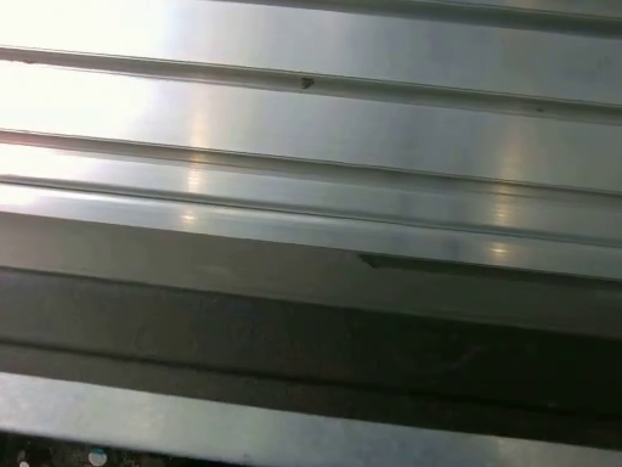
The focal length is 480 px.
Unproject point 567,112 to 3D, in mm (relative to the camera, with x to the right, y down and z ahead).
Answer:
(121, -57, 226)

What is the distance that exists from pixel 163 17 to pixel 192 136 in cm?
5.6

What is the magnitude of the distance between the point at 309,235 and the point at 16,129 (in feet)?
0.491

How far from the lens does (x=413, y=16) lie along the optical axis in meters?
0.224

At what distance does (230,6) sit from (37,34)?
9.1 centimetres

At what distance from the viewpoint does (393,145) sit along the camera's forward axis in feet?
0.754

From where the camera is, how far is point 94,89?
0.743 ft

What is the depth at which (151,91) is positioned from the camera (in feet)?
0.752

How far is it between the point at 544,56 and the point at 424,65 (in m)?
0.056

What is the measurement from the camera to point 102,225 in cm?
23.4

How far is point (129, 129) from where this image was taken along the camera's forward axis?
23.0 centimetres

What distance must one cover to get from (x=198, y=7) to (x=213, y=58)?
2.5 cm

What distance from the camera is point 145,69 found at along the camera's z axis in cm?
22.7

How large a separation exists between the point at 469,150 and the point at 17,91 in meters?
0.217

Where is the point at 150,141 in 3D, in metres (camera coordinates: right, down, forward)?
(-0.078, -0.045, 0.232)

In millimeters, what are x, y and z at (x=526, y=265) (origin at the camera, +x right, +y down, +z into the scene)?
(103, 15, 229)

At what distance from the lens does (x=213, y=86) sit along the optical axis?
0.230 metres

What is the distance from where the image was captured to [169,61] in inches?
8.80
